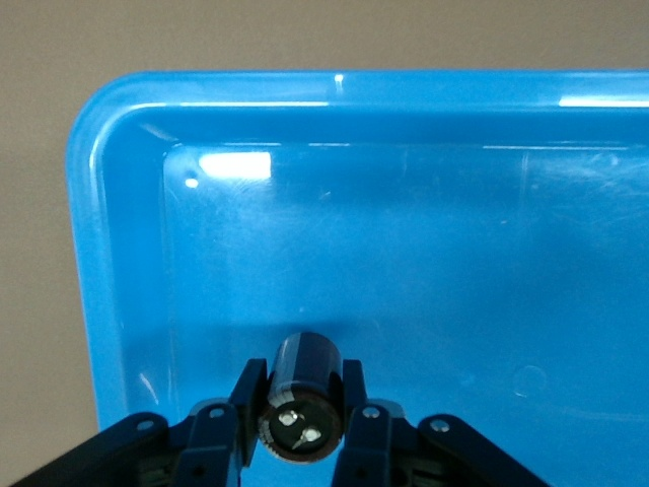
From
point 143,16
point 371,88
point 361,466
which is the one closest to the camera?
point 361,466

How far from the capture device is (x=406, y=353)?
0.613 feet

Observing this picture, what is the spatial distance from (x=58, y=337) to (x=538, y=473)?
251mm

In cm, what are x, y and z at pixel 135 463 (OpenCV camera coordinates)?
(-5.0, 5.6, 10.1)

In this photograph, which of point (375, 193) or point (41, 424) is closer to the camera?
point (375, 193)

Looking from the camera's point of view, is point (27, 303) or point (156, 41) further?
point (27, 303)

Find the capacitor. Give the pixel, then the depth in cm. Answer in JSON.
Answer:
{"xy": [301, 399], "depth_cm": 12.9}

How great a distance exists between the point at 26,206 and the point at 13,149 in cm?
2.6

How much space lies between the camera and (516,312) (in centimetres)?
18.0

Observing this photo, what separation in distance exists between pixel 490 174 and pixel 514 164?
11 millimetres

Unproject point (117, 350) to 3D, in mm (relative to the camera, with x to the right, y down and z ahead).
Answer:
(-89, 43, 164)

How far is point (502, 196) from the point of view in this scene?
0.557 ft

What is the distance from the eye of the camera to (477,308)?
0.181 meters

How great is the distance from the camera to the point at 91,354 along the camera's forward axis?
16.3cm

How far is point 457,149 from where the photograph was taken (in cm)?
16.7

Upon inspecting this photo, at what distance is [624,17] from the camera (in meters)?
0.155

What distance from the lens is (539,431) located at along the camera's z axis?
0.630 feet

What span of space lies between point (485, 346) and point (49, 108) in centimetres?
22.5
